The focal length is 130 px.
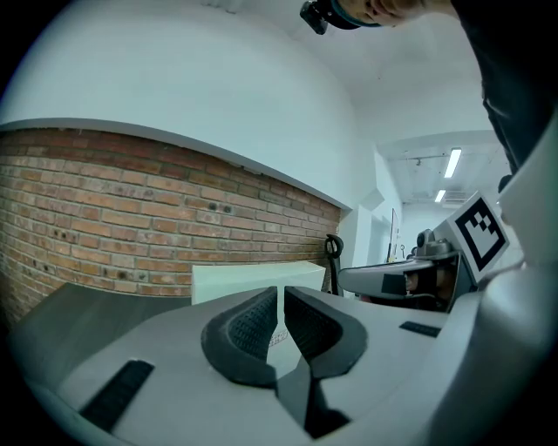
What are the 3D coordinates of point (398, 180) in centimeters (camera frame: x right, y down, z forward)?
(377.3, -130.5, 330.9)

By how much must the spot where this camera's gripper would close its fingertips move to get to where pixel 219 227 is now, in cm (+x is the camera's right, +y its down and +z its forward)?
(-30.2, -2.2, 48.8)

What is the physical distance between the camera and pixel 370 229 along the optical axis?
4.330 feet

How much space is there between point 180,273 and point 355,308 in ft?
2.21

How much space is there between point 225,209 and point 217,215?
1.91 inches

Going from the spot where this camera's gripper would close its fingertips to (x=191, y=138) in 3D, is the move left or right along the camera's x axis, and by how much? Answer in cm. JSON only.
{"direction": "left", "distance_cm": 34.0}

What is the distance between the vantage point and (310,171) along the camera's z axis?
2.536ft

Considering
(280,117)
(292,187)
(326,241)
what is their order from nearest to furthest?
(280,117)
(292,187)
(326,241)

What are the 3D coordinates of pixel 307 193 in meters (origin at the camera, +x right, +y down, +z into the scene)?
(0.200, -0.205, 0.960)

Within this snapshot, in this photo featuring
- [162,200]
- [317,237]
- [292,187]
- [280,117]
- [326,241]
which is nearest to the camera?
[162,200]

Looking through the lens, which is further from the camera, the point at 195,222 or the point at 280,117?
the point at 280,117

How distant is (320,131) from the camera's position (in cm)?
83.0

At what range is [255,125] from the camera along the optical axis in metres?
0.54

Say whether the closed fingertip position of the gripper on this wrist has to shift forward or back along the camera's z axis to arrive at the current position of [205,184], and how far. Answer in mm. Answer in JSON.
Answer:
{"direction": "forward", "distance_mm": 439}

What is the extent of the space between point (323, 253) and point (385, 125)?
1547 mm

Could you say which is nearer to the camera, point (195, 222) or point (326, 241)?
point (195, 222)

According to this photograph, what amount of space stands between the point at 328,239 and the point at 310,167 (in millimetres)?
539

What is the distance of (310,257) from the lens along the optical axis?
101.3 centimetres

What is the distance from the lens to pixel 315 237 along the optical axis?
1038 mm

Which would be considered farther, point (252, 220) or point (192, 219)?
point (252, 220)

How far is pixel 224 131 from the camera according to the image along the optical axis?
0.46m

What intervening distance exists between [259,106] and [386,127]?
142.4cm

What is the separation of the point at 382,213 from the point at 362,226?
4.172 ft

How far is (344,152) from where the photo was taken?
1.05 meters

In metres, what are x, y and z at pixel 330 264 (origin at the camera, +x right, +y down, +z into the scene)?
(0.307, 0.265, 0.755)

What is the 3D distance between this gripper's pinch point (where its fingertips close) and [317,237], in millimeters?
999

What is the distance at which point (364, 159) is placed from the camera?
3.659 ft
